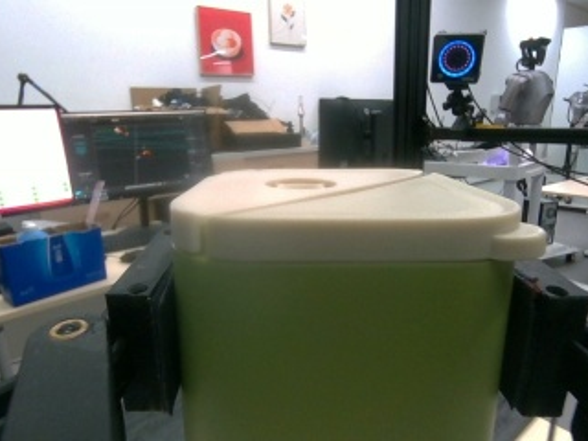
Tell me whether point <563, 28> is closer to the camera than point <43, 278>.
No.

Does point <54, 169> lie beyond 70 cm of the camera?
Yes.

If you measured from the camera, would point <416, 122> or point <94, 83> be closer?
point <416, 122>

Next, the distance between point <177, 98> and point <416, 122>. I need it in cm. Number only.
209

